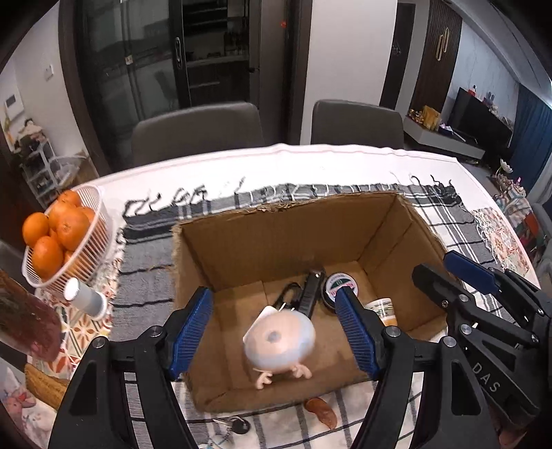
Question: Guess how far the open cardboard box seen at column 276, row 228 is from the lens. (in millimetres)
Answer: 202 millimetres

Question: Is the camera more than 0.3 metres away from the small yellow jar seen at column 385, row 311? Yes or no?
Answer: no

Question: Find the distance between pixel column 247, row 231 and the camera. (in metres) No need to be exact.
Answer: 0.19 metres

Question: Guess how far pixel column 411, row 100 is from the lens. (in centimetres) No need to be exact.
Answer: 182 centimetres

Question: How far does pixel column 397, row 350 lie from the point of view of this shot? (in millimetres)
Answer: 60 millimetres

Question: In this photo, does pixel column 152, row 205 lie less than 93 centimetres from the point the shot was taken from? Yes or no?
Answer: yes

